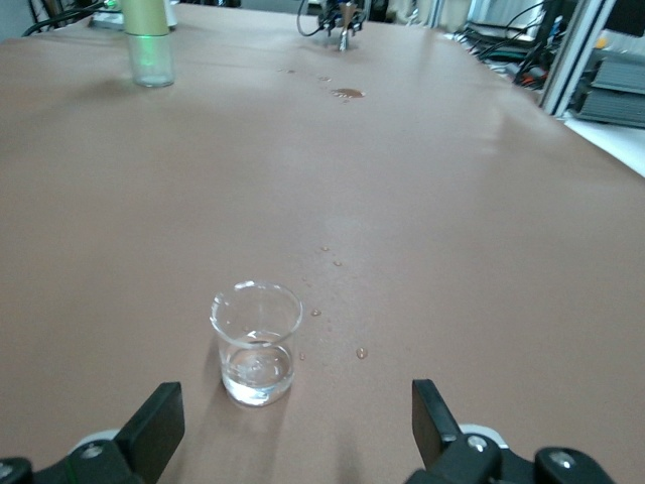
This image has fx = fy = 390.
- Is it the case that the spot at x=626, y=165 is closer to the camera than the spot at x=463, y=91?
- Yes.
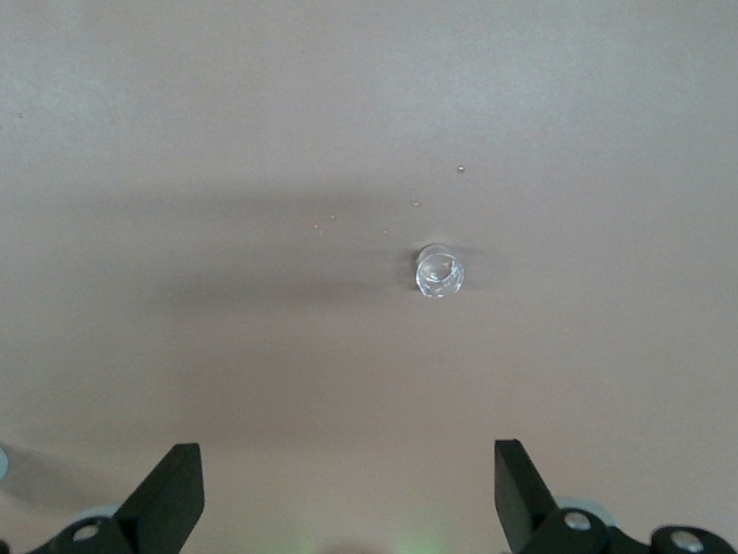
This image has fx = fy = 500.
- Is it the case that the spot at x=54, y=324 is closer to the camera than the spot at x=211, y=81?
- No.
